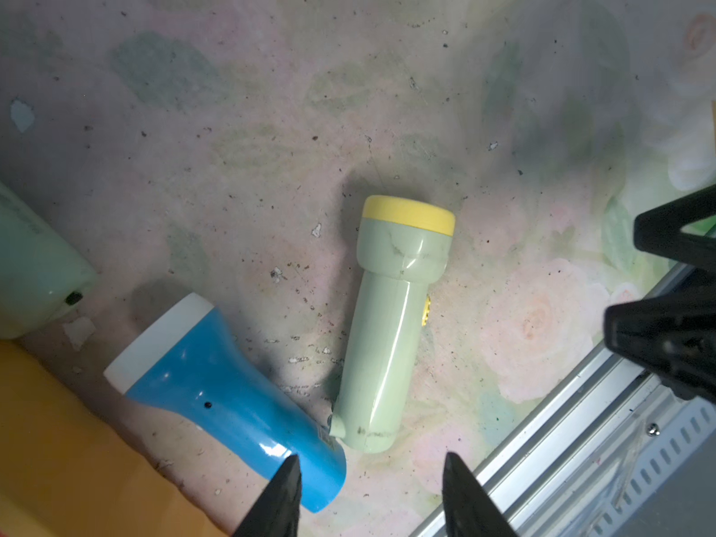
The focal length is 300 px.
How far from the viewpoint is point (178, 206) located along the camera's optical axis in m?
0.16

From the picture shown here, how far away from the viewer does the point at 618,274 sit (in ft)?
0.66

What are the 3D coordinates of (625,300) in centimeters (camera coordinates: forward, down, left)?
(20.4, 2.1, -19.0)

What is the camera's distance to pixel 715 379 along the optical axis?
0.236 ft

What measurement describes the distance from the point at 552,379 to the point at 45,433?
0.27m

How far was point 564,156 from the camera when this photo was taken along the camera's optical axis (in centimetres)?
18.6

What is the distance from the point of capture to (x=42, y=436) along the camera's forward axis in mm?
119

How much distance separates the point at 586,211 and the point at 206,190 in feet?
0.75

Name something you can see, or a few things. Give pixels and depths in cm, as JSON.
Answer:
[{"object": "mat", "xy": [533, 116], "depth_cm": 18.0}]

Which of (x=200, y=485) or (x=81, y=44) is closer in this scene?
(x=81, y=44)

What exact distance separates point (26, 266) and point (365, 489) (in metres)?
0.20

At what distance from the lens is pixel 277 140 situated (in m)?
0.16

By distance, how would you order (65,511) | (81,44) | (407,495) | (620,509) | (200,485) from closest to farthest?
(65,511) < (81,44) < (200,485) < (407,495) < (620,509)

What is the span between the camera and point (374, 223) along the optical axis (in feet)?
0.45

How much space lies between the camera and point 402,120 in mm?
169

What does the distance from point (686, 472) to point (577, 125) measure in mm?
276

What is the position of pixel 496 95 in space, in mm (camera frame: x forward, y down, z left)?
(176, -92, -81)

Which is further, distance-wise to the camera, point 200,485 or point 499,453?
point 499,453
